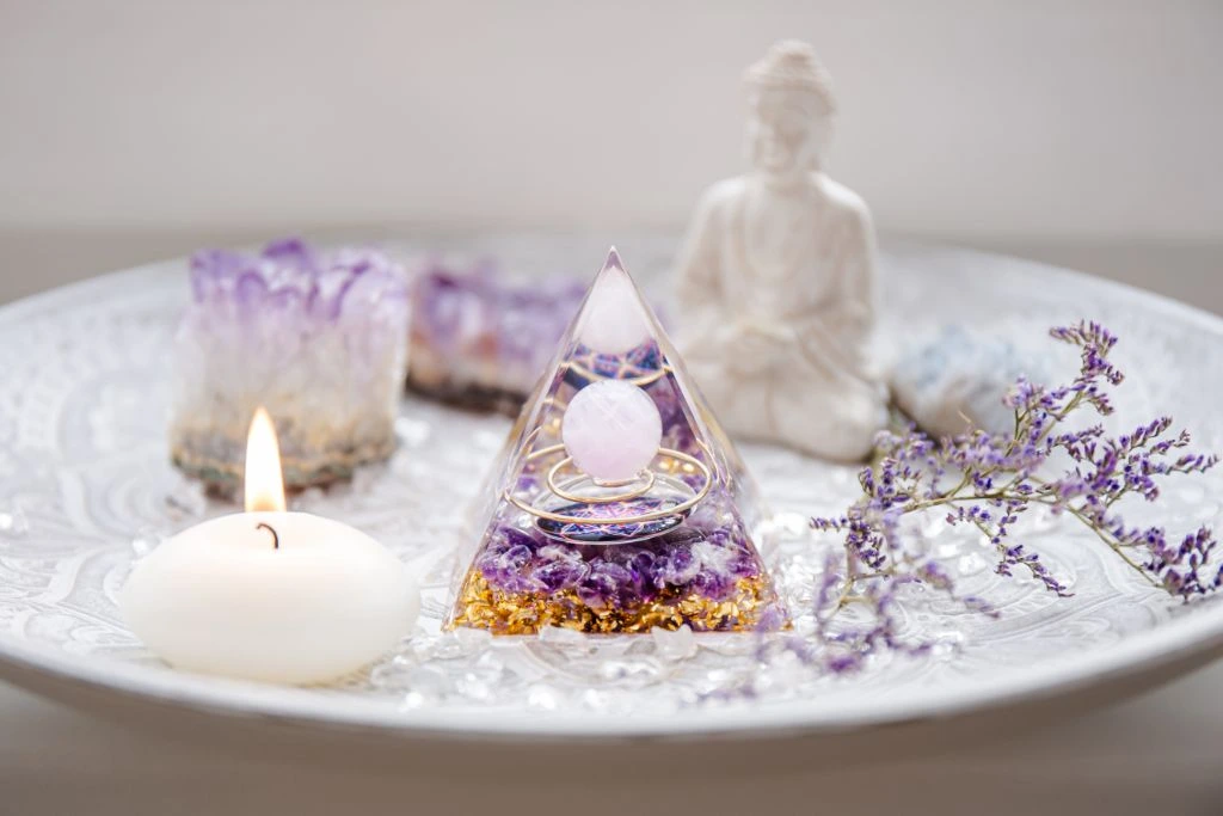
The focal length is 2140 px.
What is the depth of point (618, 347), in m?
0.410
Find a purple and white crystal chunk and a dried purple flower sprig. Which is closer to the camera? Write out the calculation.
Purple and white crystal chunk: pixel (290, 359), depth ≈ 44.4 cm
Dried purple flower sprig: pixel (1005, 498), depth ≈ 37.7 cm
Depths: 37.7 < 44.4
Closer: dried purple flower sprig
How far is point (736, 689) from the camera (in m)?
0.351
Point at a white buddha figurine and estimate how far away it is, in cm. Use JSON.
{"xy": [784, 276], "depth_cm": 48.6}
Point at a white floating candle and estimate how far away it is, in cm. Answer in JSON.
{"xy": [269, 590], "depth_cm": 34.4}
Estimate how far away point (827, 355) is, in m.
0.485
